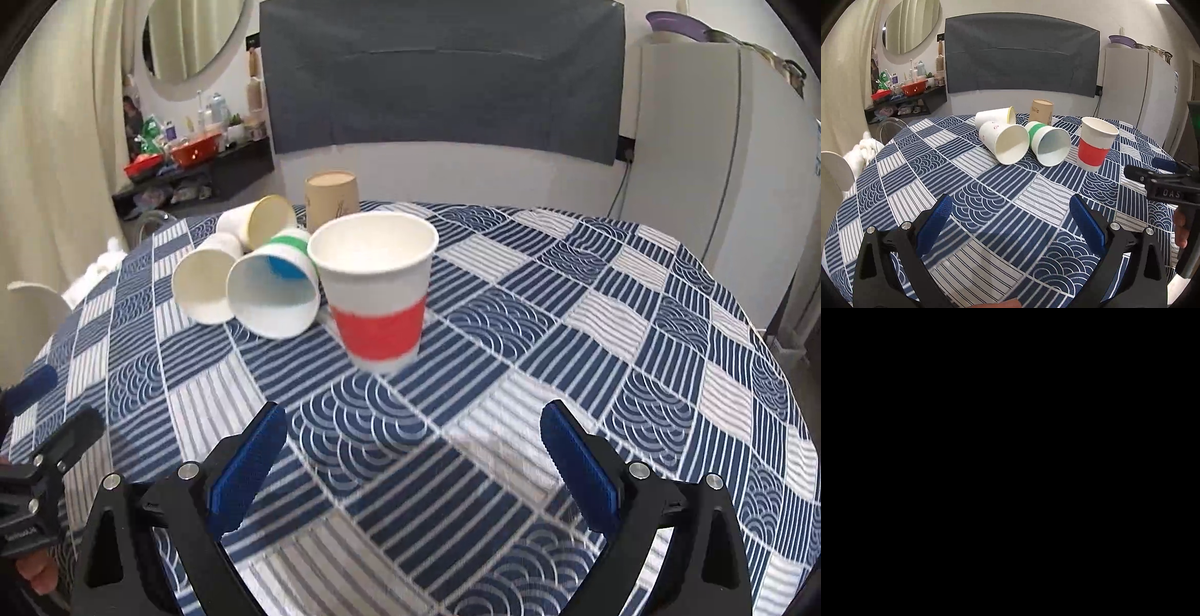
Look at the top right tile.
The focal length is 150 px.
**Determine whether the brown cup seen at 1041,111 is positioned at a distance of less than 240 millimeters from the camera. Return a boolean.**
false

**Please tell me the depth of the point at 909,62 as seen from the camera.**
729 millimeters

**Which of the two, the point at 923,200 or the cluttered shelf seen at 906,95, is further from the camera?**
the cluttered shelf seen at 906,95

**Seen from the camera, which is farther off, the point at 948,264 or the point at 1019,169?**
the point at 1019,169

**In this picture, how far from the camera is the point at 986,122?**
296 millimeters

**Could you estimate how far the point at 1004,153 is from the camera?**
266 millimeters

